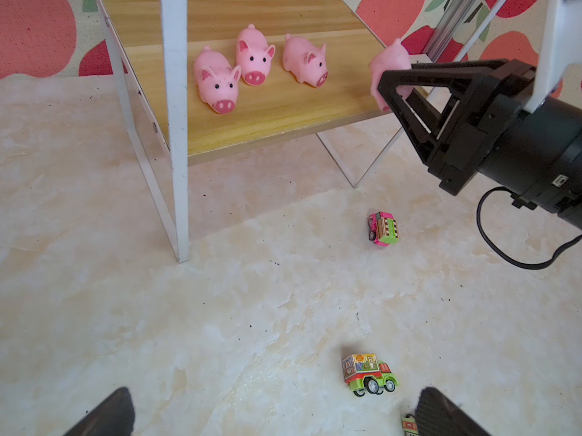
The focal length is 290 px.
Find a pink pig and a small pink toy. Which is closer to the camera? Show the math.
Pink pig: at (255, 53), depth ≈ 24.5 cm
Small pink toy: at (218, 79), depth ≈ 22.0 cm
Compare the depths: 22.0 < 24.5
Closer: small pink toy
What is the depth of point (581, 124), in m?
0.17
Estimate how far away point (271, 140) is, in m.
0.25
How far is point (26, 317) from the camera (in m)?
0.28
